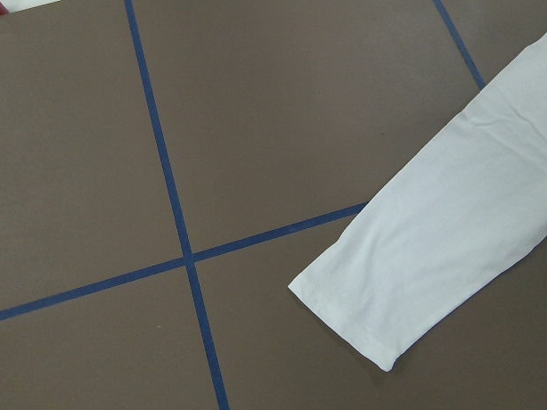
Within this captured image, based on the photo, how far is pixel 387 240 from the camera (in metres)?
0.456

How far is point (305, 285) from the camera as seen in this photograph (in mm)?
442

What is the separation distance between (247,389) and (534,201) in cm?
37.6

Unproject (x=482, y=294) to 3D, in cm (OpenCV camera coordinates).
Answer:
(22.2, 9.5, 43.8)

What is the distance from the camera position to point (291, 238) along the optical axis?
0.459 meters

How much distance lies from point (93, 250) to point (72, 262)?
26mm

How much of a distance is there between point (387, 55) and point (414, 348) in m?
0.354

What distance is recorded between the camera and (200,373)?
417mm

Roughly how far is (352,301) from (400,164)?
17.0cm

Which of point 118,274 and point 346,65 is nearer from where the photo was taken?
point 118,274

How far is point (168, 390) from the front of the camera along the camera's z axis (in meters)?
0.413

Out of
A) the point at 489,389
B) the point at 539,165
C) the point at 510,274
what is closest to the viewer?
the point at 489,389

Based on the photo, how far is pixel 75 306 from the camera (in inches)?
17.30

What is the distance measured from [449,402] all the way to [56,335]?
1.323 ft

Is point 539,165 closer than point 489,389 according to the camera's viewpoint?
No

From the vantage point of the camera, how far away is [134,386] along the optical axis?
415mm

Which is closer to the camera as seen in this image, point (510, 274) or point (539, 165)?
point (510, 274)

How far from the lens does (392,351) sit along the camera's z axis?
41.9 cm

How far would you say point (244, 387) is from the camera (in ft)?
1.356

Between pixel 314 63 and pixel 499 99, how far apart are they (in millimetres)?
233

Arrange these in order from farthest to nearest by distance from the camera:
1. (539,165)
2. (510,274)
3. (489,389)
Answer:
1. (539,165)
2. (510,274)
3. (489,389)

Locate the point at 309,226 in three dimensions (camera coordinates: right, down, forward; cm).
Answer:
(4.0, 2.4, 46.3)

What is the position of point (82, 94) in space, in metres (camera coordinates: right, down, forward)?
(-0.238, -0.138, 0.518)
